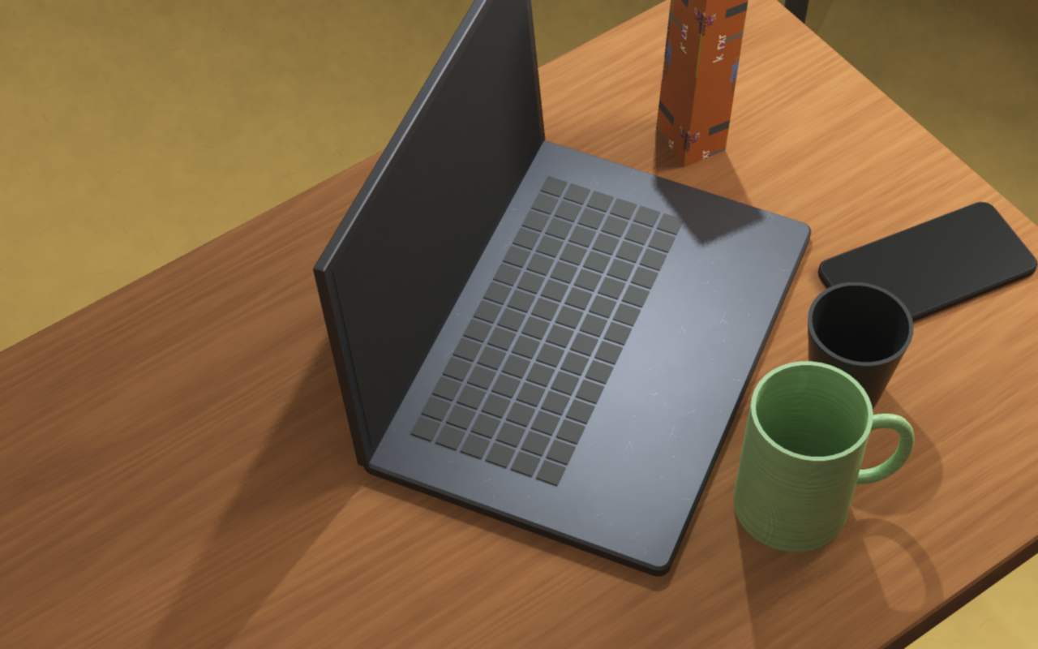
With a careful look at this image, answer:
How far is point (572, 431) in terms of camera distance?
5.118 feet

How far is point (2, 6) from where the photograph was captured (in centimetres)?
278.3

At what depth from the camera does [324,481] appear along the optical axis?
1544mm

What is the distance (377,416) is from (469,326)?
0.121 metres

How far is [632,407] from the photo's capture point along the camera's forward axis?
62.03 inches

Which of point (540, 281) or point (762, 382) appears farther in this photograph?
point (540, 281)

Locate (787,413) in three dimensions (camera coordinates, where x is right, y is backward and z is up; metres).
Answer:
(0.185, -1.522, -0.061)

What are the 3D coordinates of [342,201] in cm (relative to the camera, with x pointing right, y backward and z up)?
(-13.6, -170.2, 9.4)

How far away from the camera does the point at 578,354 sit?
1603 mm

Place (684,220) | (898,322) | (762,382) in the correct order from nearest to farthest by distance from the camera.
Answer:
(762,382) → (898,322) → (684,220)

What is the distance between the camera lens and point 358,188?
171.0 cm

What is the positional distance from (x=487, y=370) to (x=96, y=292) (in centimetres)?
102.6

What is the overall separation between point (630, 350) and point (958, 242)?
0.907ft

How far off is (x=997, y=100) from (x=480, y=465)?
1.393 metres

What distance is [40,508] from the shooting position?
152.4 cm

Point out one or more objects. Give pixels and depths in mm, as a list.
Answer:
- cup (859,333): 1596 mm
- phone (938,260): 1672 mm

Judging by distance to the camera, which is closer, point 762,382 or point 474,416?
point 762,382

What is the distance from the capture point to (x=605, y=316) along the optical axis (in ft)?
5.331
